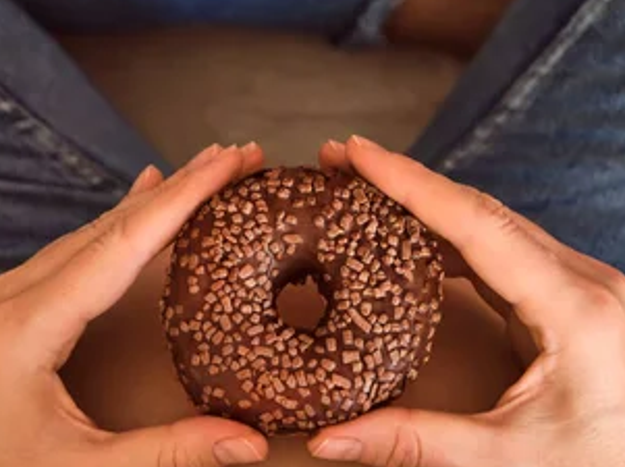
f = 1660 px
[INFO] the chocolate donut grip opening: 90 mm
[INFO] camera-to-chocolate donut distance: 530 mm
